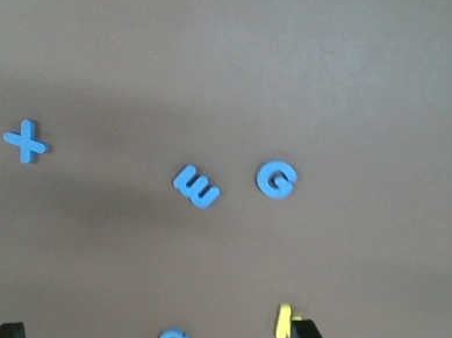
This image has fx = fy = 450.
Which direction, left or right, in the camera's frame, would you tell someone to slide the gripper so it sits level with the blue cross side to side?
left

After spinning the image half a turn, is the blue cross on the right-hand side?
yes

